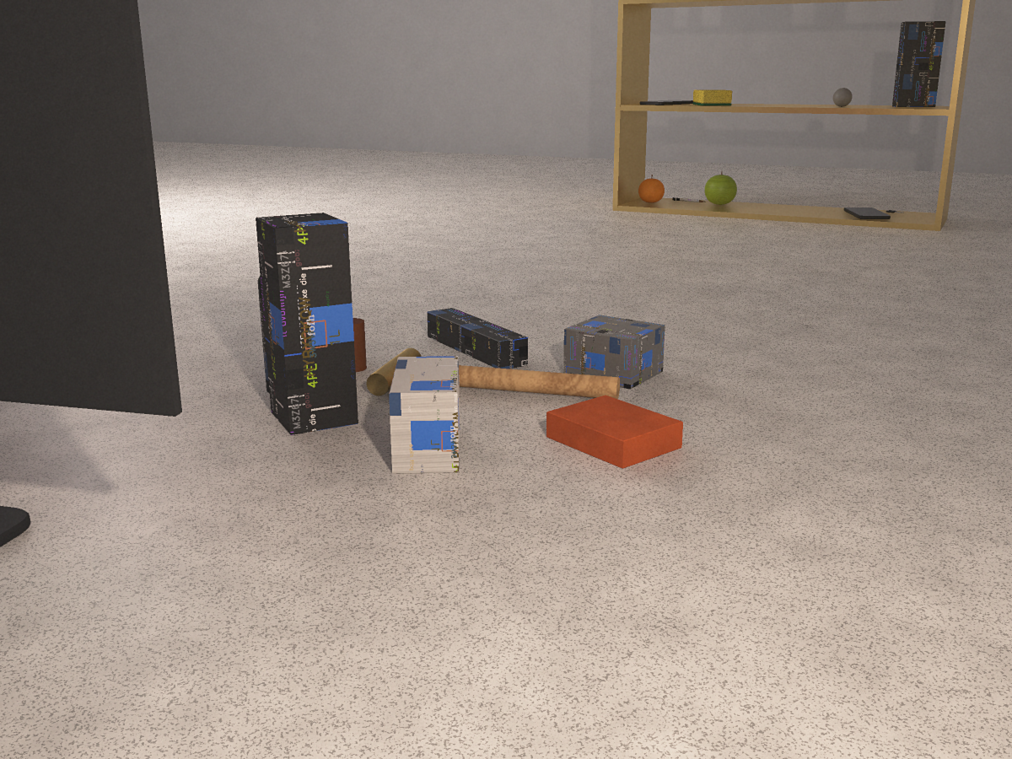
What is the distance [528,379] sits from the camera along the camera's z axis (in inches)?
43.77

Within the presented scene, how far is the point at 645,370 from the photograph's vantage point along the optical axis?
116.1cm

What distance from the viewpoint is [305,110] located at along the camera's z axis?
15.165ft

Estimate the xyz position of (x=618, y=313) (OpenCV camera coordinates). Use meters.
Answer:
(0.170, -0.100, 1.490)

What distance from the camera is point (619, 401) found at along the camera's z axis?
3.310 ft

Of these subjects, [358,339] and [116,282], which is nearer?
[116,282]

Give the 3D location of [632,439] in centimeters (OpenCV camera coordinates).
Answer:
(11.7, 5.6, 91.1)

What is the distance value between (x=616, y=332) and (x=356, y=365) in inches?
12.51

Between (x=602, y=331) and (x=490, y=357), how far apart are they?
153 millimetres

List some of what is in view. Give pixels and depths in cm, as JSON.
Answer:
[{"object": "hammer", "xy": [508, 380], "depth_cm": 111.8}]

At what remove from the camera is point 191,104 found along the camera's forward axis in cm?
492.4

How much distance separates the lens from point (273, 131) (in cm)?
473.9

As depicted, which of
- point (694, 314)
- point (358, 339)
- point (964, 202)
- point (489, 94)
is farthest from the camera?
point (489, 94)

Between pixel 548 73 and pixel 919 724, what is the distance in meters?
3.760

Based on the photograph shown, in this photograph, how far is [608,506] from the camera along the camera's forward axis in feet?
2.738

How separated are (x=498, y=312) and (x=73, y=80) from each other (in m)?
0.944

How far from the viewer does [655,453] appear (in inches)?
36.88

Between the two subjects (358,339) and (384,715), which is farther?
(358,339)
